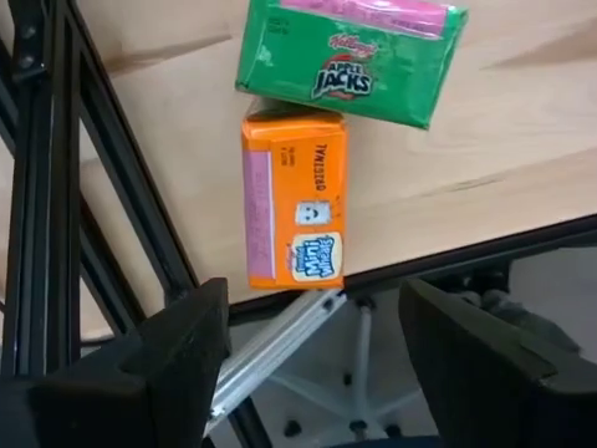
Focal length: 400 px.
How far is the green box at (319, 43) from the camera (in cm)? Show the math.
Physical size ≈ 7.1 cm
Edges: (245, 29), (446, 69)
Apparent size = √((446 - 245)² + (69 - 29)²) = 205 px
Distance from the camera = focal length · physical size / apparent size = 400 · 7.1 / 205 = 13.9 cm
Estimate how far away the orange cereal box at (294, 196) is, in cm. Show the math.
Physical size ≈ 3.9 cm
Edges: (245, 196), (345, 196)
Apparent size = 345 - 245 = 100 px
Distance from the camera = focal length · physical size / apparent size = 400 · 3.9 / 100 = 15.6 cm
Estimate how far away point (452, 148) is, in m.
0.280
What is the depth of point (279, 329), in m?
0.290
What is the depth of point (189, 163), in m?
0.285
